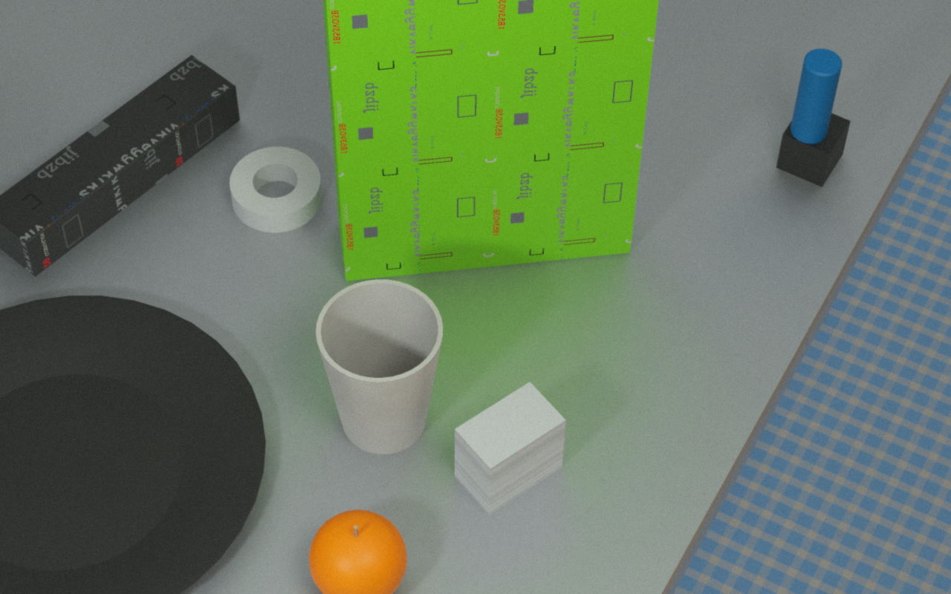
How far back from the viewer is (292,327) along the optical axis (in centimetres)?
138.6

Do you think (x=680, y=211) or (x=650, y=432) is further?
(x=680, y=211)

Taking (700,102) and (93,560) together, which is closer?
(93,560)

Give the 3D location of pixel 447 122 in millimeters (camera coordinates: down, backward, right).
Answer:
(-111, -1292, -18)

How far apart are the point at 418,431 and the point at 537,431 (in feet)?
0.304

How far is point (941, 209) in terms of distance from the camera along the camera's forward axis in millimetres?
2274

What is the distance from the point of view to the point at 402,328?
51.55 inches

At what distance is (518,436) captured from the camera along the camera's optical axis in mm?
1267

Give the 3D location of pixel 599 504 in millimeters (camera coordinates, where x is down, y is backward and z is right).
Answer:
(134, -1303, 80)

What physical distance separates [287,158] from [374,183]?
14.3 centimetres

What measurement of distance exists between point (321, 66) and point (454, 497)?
395mm

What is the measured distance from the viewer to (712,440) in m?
1.333

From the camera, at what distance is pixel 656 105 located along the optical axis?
1.512 meters

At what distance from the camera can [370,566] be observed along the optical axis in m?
1.217

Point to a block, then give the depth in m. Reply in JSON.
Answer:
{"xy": [509, 448], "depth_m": 1.262}

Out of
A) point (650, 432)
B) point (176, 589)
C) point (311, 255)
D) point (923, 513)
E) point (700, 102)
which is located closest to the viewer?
point (176, 589)

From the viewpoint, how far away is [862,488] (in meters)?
2.051

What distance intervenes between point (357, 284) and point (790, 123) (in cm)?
36.6
